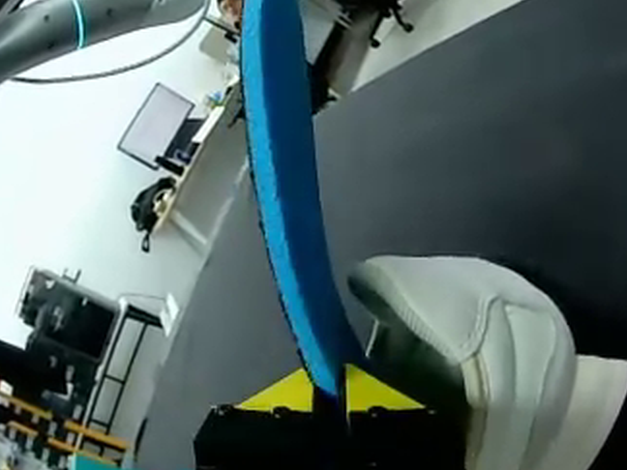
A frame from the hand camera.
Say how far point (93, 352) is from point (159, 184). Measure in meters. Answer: Approximately 1.23 meters.
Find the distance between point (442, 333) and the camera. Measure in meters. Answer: Approximately 0.12 meters.
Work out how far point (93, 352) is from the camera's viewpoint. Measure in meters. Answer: Approximately 2.23 meters.
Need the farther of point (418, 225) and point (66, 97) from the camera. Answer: Point (66, 97).
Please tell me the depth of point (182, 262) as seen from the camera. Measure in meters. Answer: Approximately 2.96 meters.
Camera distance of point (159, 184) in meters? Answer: Approximately 2.71 meters.
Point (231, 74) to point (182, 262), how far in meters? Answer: Approximately 1.49 meters.
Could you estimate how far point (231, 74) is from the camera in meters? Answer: Approximately 2.96 meters.
